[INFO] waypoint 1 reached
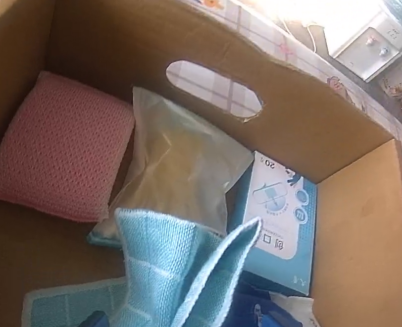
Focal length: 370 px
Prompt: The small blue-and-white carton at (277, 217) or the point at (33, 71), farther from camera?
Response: small blue-and-white carton at (277, 217)

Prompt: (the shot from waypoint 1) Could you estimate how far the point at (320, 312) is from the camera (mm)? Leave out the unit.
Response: 253

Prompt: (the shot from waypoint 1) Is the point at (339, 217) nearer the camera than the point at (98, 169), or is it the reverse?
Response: point at (98, 169)

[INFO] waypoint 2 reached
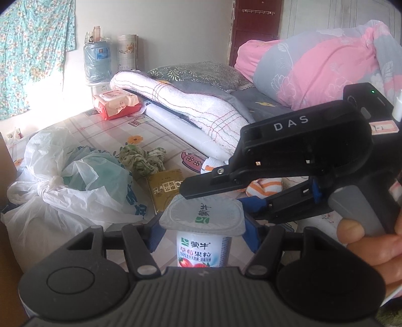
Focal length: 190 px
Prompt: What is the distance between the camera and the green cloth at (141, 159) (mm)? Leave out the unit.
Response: 269

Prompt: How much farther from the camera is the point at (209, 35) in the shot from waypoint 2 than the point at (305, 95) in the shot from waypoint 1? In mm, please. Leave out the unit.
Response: 1889

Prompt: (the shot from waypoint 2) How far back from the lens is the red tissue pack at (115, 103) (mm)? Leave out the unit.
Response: 454

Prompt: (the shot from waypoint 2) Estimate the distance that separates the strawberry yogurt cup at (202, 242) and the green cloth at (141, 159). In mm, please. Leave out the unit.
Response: 189

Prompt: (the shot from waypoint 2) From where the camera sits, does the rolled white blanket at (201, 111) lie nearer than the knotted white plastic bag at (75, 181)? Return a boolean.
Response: False

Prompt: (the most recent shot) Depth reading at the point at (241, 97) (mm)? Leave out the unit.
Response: 598

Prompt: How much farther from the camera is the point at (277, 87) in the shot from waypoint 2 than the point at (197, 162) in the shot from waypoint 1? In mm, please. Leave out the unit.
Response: 303

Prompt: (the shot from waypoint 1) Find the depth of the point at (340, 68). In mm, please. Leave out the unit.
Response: 1618

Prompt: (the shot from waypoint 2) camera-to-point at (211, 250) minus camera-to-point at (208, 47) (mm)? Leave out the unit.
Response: -2163

